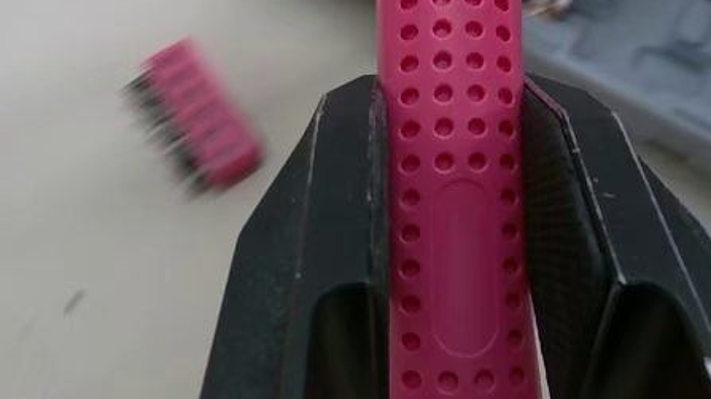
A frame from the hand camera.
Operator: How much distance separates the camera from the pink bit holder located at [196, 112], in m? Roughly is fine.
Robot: 0.20 m
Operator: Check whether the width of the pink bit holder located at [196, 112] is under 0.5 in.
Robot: No
